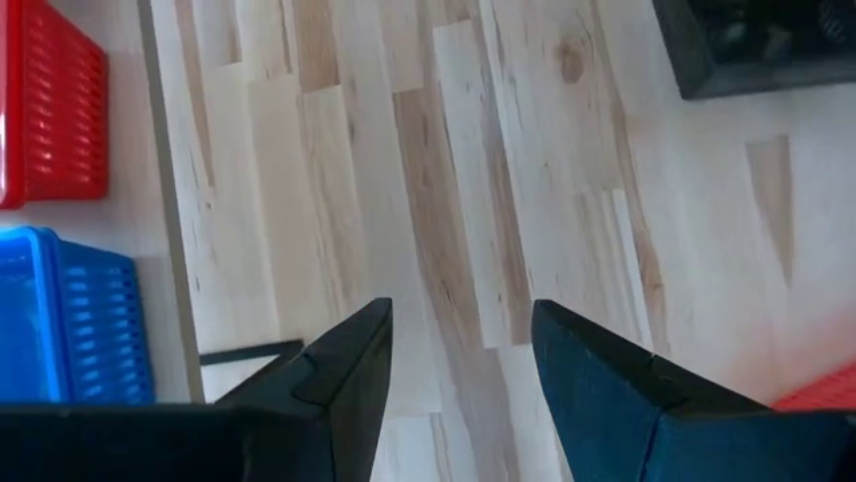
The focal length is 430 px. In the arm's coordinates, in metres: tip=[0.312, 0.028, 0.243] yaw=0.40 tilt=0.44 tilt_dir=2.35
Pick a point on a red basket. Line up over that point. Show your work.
Red basket: at (51, 59)
Going straight down, the gripper lands at: (497, 284)
Offset right in the image ≈ -0.215 m
Offset up in the image ≈ 0.118 m
Image right, in the arm's axes = (cos(yaw), sin(yaw)) = (cos(0.40), sin(0.40)) = (0.921, 0.389)
Image up, in the arm's axes = (-sin(yaw), cos(yaw)) = (-0.389, 0.921)
Move = offset right × image right + offset up × image up = -0.215 × (0.921, 0.389) + 0.118 × (-0.389, 0.921) = (-0.244, 0.025) m
Target = tip + move = (0.312, 0.028) + (-0.244, 0.025) = (0.068, 0.053) m
Length of the move = √((-0.244)² + 0.025²) = 0.245 m
Lined up already (within 0.02 m)? 0.245 ≥ 0.02, so no
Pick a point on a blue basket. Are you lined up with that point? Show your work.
Blue basket: at (72, 332)
Going straight down, the gripper lands at: (497, 284)
Offset right in the image ≈ -0.185 m
Offset up in the image ≈ -0.015 m
Image right, in the arm's axes = (cos(yaw), sin(yaw)) = (cos(0.40), sin(0.40)) = (0.921, 0.389)
Image up, in the arm's axes = (-sin(yaw), cos(yaw)) = (-0.389, 0.921)
Move = offset right × image right + offset up × image up = -0.185 × (0.921, 0.389) + (-0.015) × (-0.389, 0.921) = (-0.165, -0.086) m
Target = tip + move = (0.312, 0.028) + (-0.165, -0.086) = (0.147, -0.058) m
Length of the move = √((-0.165)² + (-0.086)²) = 0.186 m
Lined up (within 0.02 m)? 0.186 ≥ 0.02, so no
